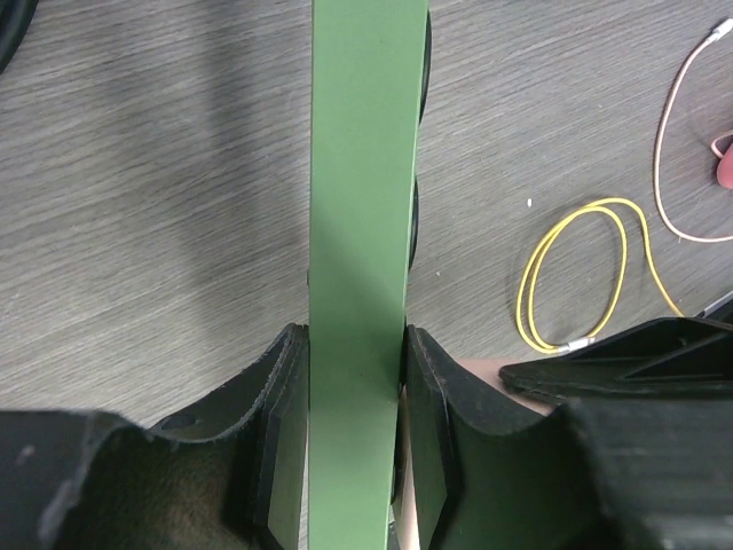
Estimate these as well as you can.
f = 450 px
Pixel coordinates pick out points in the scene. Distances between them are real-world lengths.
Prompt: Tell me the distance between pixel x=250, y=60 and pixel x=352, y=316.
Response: About 13.7 cm.

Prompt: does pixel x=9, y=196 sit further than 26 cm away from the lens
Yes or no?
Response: No.

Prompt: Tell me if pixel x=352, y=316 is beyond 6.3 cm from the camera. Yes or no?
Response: Yes.

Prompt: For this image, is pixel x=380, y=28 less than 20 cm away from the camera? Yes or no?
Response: Yes.

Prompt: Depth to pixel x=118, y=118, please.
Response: About 18.3 cm.

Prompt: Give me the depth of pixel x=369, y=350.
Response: About 13.2 cm.

